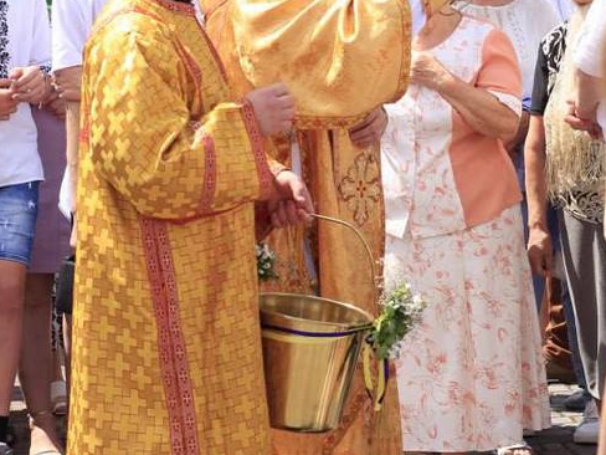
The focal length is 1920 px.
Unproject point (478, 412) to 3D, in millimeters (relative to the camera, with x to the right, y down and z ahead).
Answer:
(621, 652, 6794)

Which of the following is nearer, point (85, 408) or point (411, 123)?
point (85, 408)

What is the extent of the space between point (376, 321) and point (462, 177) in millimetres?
1704

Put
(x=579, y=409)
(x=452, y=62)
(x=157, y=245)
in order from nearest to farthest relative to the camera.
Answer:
(x=157, y=245) → (x=452, y=62) → (x=579, y=409)

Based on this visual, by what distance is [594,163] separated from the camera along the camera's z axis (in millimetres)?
6813

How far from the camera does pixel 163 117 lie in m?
4.74

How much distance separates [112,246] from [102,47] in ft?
1.65

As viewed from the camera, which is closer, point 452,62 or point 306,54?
point 306,54

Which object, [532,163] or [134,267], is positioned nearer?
[134,267]

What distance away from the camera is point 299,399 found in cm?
492

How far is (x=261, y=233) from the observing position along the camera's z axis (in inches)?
209

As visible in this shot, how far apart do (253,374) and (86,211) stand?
0.60 meters

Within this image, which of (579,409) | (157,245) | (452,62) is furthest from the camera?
(579,409)

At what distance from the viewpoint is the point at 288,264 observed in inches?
209

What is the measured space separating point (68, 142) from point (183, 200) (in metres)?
2.22

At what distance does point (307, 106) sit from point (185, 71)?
0.40 metres

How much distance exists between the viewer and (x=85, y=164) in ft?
16.2

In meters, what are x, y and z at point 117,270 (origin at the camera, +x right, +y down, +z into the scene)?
(-0.47, 0.11, 4.90)

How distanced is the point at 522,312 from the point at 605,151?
72 centimetres

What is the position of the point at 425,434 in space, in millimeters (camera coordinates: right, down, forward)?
(427, 721, 6724)

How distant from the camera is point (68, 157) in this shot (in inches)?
269

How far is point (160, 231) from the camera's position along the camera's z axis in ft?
16.0

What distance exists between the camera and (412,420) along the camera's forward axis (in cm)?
676
